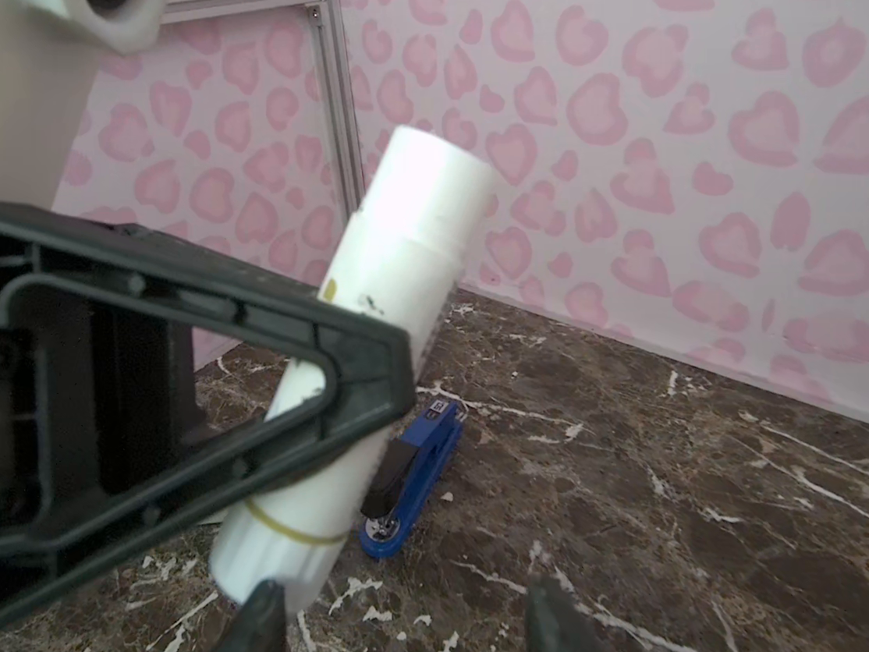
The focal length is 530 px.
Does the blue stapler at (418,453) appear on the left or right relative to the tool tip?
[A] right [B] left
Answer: A
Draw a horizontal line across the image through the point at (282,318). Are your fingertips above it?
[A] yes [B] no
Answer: B
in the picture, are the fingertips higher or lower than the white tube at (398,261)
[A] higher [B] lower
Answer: B
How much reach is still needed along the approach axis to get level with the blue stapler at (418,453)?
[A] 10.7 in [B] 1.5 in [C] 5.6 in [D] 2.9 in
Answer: A
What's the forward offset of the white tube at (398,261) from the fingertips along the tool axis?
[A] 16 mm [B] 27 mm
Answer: B
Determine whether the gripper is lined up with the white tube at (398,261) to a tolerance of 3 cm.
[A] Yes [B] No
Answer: B
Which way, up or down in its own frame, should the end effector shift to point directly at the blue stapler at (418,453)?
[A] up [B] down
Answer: B
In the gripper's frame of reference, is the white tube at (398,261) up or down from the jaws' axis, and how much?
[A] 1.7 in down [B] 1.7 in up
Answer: B
